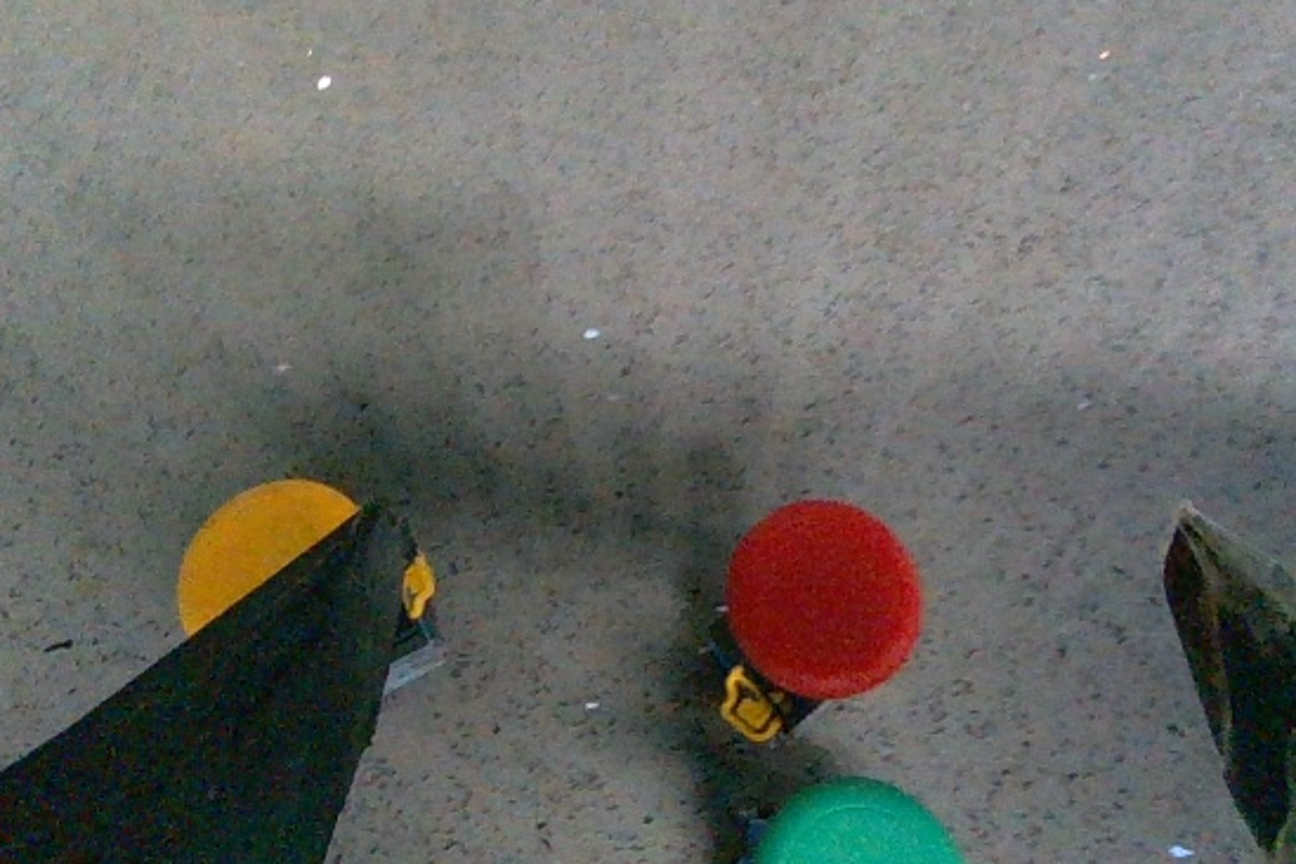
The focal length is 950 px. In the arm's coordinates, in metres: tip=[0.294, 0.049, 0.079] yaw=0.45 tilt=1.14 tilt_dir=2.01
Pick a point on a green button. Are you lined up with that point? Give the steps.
Green button: pixel (858, 846)
Going straight down, the gripper lands at: (691, 791)
Error right in the image ≈ 0.022 m
Error up in the image ≈ -0.021 m
Image right, in the arm's axes = (cos(yaw), sin(yaw)) = (cos(0.45), sin(0.45)) = (0.900, 0.435)
Image up, in the arm's axes = (-sin(yaw), cos(yaw)) = (-0.435, 0.900)
Move = error right · image right + error up · image up = 0.022 · (0.900, 0.435) + (-0.021) · (-0.435, 0.900) = (0.029, -0.009) m
Goal = tip + move = (0.294, 0.049) + (0.029, -0.009) = (0.323, 0.040) m
Distance to move = √(0.029² + (-0.009)²) = 0.030 m
Lined up (within 0.02 m)? 0.030 ≥ 0.02, so no
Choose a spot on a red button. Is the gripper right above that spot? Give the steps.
Red button: pixel (822, 598)
Going straight down, the gripper lands at: (691, 791)
Error right in the image ≈ 0.019 m
Error up in the image ≈ 0.020 m
Image right, in the arm's axes = (cos(yaw), sin(yaw)) = (cos(0.45), sin(0.45)) = (0.900, 0.435)
Image up, in the arm's axes = (-sin(yaw), cos(yaw)) = (-0.435, 0.900)
Move = error right · image right + error up · image up = 0.019 · (0.900, 0.435) + 0.020 · (-0.435, 0.900) = (0.008, 0.026) m
Goal = tip + move = (0.294, 0.049) + (0.008, 0.026) = (0.302, 0.075) m
Distance to move = √(0.008² + 0.026²) = 0.027 m
Lined up (within 0.02 m)? 0.027 ≥ 0.02, so no
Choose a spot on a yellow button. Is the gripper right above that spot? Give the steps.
Yellow button: pixel (256, 548)
Going straight down, the gripper lands at: (691, 791)
Error right in the image ≈ -0.089 m
Error up in the image ≈ 0.029 m
Image right, in the arm's axes = (cos(yaw), sin(yaw)) = (cos(0.45), sin(0.45)) = (0.900, 0.435)
Image up, in the arm's axes = (-sin(yaw), cos(yaw)) = (-0.435, 0.900)
Move = error right · image right + error up · image up = -0.089 · (0.900, 0.435) + 0.029 · (-0.435, 0.900) = (-0.093, -0.013) m
Goal = tip + move = (0.294, 0.049) + (-0.093, -0.013) = (0.201, 0.036) m
Distance to move = √((-0.093)² + (-0.013)²) = 0.094 m
Lined up (within 0.02 m)? 0.094 ≥ 0.02, so no
